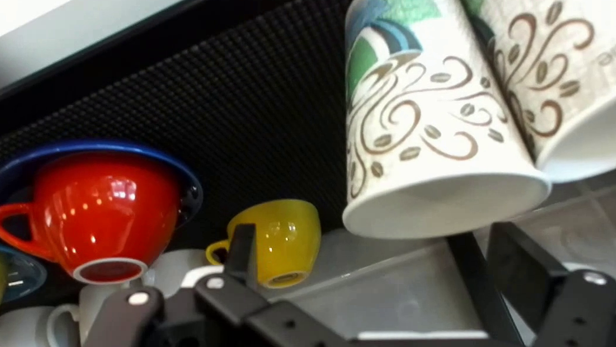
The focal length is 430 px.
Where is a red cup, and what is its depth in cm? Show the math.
Position in the image: (100, 212)
Endpoints: (35, 177), (166, 246)
Span in pixels = √((166 − 35)² + (246 − 177)²) = 148 px
True span ≈ 9.0 cm
Distance = focal length × true span ÷ span in pixels = 430 × 9.0 ÷ 148 = 26.1 cm
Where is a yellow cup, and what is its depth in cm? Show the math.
Position in the image: (283, 218)
Endpoints: (260, 204), (306, 276)
Span in pixels = √((306 − 260)² + (276 − 204)²) = 85 px
True span ≈ 8.2 cm
Distance = focal length × true span ÷ span in pixels = 430 × 8.2 ÷ 85 = 41.5 cm
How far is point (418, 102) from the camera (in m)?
0.170
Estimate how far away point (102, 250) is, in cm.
26.2
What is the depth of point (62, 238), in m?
0.263
